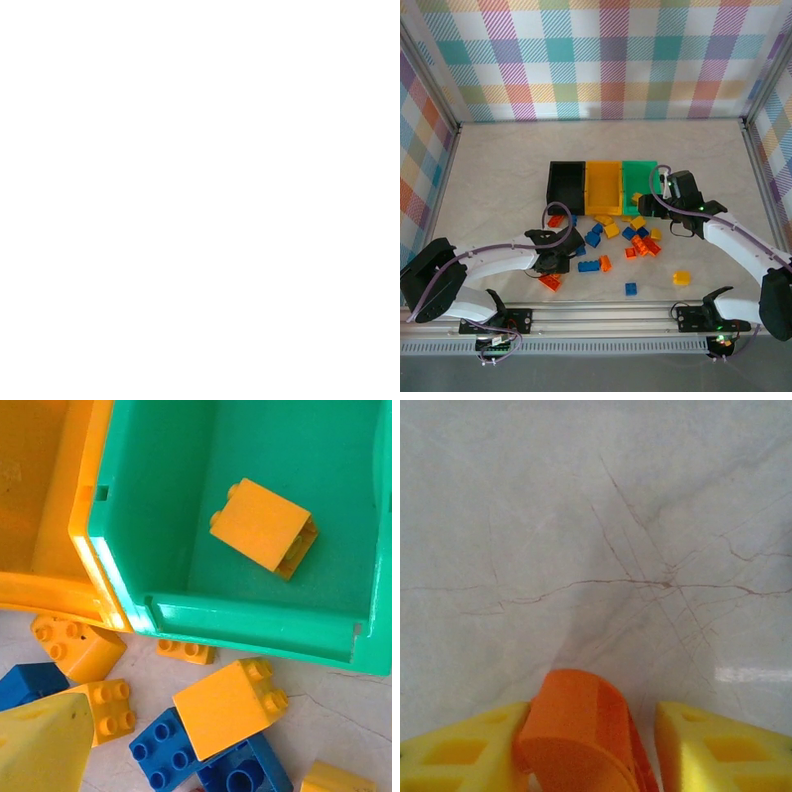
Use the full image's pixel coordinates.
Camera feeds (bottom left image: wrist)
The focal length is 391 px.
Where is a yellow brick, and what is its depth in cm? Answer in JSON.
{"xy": [262, 527], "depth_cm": 17.9}
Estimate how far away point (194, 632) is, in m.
0.18
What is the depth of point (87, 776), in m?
0.23
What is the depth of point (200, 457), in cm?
22.4
